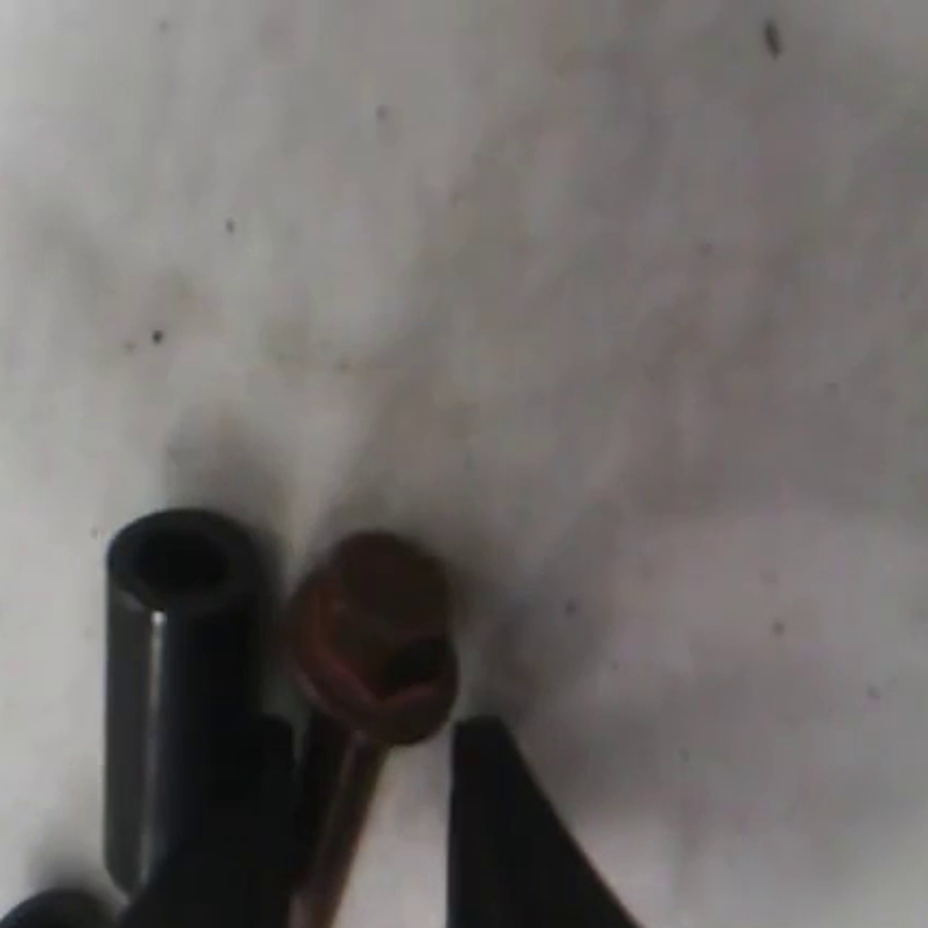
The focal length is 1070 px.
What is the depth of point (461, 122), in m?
0.090
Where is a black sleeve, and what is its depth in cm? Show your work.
Pixel: (183, 655)
Opposite edges: (105, 701), (259, 701)
Size in the image = 259 - 105 = 154 px
Actual size ≈ 1.4 cm
Depth = focal length * actual size / size in the image = 1070 * 1.4 / 154 = 9.7 cm
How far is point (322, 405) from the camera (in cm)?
10.2
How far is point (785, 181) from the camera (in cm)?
8.6
